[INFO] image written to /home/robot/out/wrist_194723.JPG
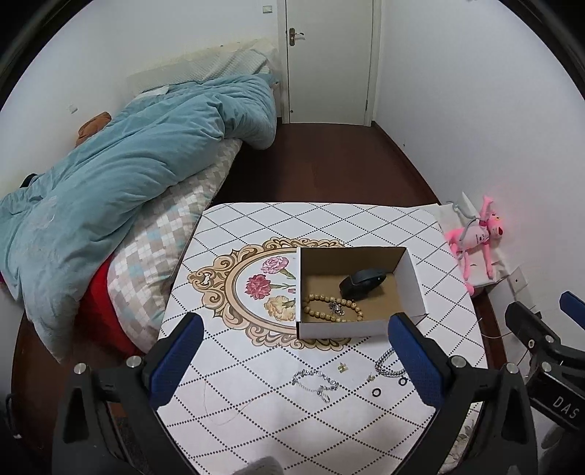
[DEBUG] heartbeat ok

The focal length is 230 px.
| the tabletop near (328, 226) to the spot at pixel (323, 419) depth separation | 0.225 metres |
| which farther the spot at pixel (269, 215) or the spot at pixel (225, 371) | The spot at pixel (269, 215) |
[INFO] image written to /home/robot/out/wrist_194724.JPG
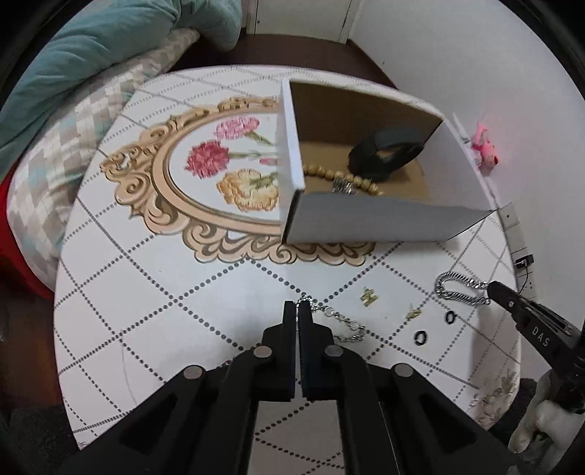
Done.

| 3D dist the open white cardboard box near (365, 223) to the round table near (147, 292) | 0.168 metres |
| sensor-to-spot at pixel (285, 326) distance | 0.096 metres |
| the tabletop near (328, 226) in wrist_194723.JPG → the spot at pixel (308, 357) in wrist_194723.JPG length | 0.263 metres |
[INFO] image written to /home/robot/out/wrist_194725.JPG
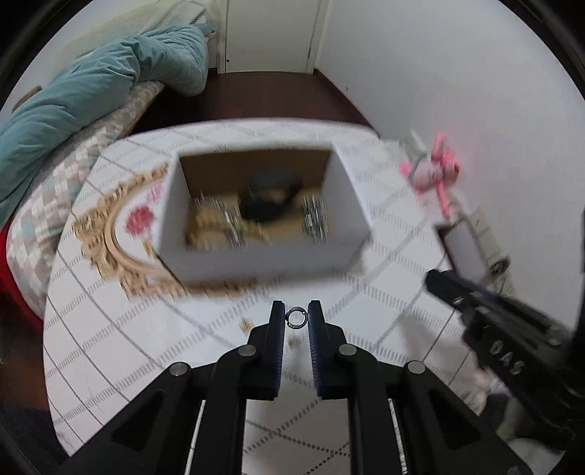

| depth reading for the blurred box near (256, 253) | 0.170 metres |
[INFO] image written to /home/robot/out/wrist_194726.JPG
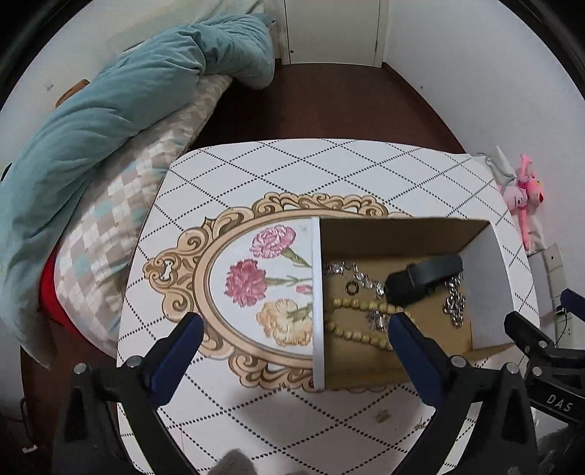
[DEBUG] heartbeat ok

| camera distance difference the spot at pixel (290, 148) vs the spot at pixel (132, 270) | 0.073 metres |
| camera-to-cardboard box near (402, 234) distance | 0.178 metres |
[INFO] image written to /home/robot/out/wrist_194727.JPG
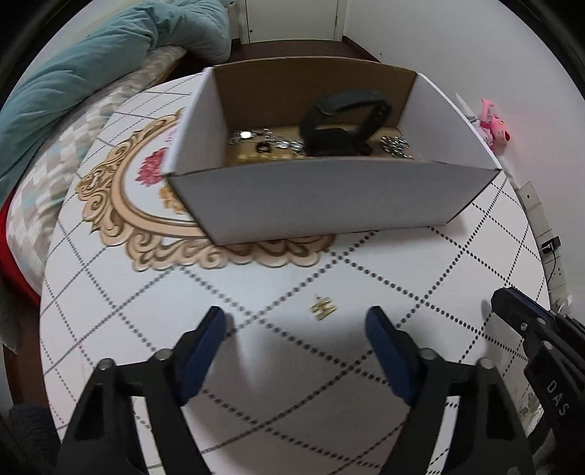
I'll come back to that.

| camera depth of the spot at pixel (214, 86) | 0.130 metres |
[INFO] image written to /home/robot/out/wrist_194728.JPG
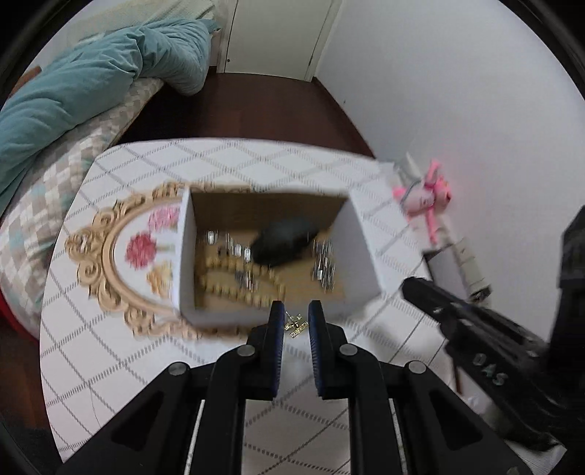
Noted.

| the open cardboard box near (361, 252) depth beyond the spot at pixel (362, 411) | 0.181 metres |
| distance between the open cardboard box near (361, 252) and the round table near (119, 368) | 0.284 metres |
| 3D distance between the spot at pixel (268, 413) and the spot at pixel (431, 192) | 0.839 metres |
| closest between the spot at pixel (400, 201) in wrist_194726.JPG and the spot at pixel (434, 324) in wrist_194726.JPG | The spot at pixel (434, 324) in wrist_194726.JPG |
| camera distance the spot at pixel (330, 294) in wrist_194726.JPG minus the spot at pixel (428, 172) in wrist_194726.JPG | -0.069 metres |
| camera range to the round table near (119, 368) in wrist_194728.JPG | 0.151 metres |
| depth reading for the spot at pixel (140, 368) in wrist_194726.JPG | 0.058 metres |
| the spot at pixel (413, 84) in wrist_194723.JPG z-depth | 1.084 metres |
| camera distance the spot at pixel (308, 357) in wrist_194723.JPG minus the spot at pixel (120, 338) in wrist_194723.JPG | -0.063 metres |
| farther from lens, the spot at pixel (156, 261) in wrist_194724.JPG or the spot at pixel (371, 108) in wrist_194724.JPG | The spot at pixel (371, 108) in wrist_194724.JPG |
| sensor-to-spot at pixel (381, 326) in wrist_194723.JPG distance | 0.275 metres |
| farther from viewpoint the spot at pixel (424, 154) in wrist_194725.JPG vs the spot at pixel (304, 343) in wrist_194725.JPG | The spot at pixel (424, 154) in wrist_194725.JPG |
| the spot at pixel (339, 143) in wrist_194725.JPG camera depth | 0.359 metres |
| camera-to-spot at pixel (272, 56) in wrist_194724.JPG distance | 1.098 metres |
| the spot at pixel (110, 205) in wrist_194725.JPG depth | 0.236 metres |
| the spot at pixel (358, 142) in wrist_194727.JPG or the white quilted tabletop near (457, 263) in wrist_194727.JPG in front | The white quilted tabletop near (457, 263) in wrist_194727.JPG |
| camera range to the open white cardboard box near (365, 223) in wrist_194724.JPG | 0.146 metres |
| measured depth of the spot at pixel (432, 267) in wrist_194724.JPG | 0.188 metres |
